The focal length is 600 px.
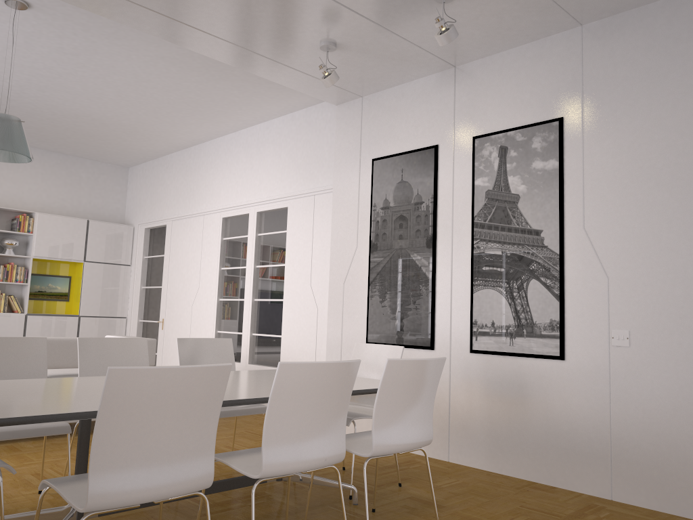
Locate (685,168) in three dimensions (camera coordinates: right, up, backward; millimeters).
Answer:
(2160, 505, -3826)

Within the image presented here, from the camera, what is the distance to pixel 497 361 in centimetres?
462

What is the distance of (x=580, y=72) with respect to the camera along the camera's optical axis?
173 inches

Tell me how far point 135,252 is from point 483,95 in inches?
260

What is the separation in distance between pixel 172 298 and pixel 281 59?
4.55 metres

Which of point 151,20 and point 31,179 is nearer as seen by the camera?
point 151,20

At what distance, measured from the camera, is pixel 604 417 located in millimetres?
4013

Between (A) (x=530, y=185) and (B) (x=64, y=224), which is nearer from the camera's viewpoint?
(A) (x=530, y=185)

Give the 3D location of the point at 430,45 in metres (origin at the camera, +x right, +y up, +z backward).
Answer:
(0.67, 1.63, -4.84)

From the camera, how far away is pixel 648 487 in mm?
3772

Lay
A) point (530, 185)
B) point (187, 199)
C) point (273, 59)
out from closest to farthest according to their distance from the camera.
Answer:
point (530, 185) < point (273, 59) < point (187, 199)

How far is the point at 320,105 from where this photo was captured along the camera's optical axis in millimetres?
6726

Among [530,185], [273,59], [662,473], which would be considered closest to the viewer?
[662,473]

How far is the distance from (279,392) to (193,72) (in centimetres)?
444

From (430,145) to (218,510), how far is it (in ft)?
11.2

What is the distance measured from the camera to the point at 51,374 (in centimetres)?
532

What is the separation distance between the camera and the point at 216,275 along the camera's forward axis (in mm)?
7842

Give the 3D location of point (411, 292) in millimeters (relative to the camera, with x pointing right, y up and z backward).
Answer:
(574, -393, -5274)

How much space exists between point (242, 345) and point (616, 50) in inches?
200

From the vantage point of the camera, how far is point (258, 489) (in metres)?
3.87

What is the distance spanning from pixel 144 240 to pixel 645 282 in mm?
7528

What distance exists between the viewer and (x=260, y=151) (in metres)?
7.45

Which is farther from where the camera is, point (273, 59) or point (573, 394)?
point (273, 59)
